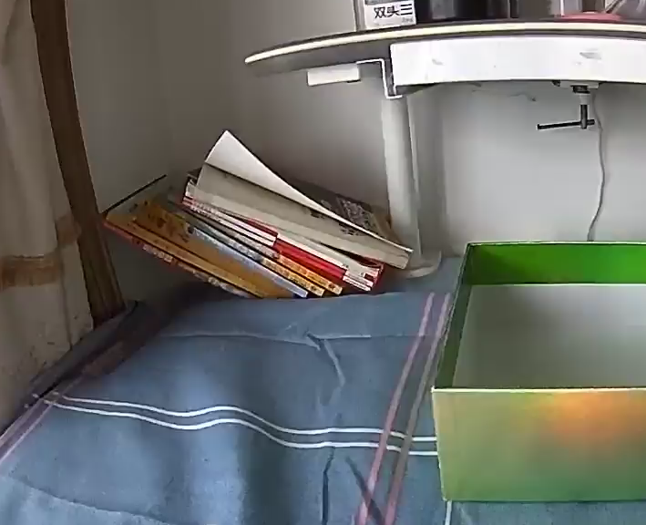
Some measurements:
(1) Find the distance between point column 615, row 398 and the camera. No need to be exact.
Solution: 22 centimetres
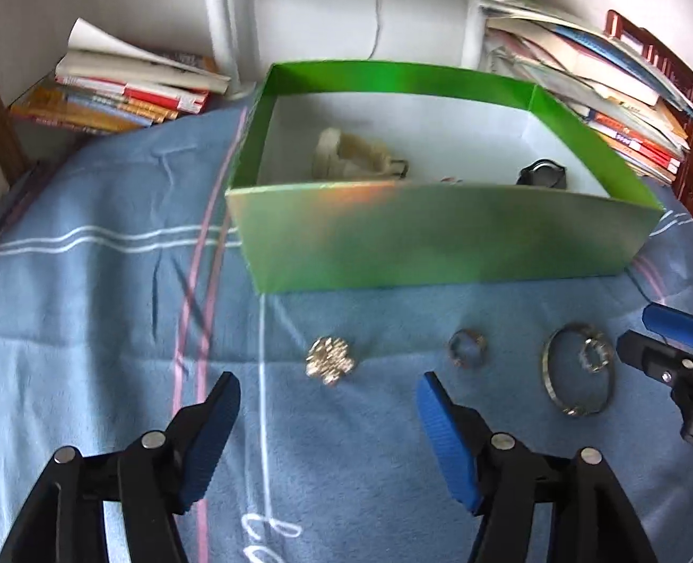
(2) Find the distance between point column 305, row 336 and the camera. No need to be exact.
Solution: 17 centimetres
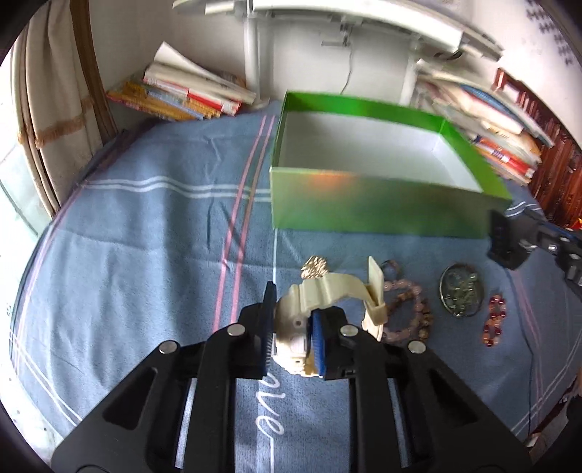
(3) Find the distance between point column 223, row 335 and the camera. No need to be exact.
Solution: 7 centimetres
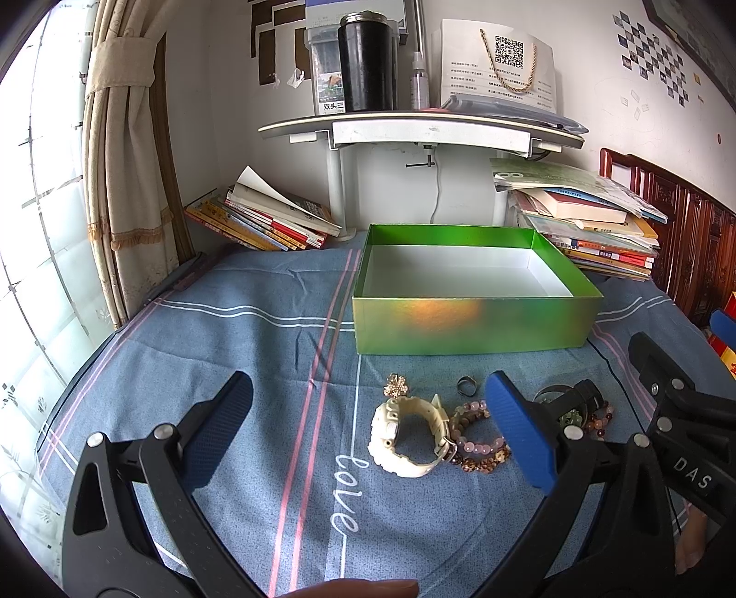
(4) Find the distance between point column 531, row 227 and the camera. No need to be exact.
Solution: 41 centimetres
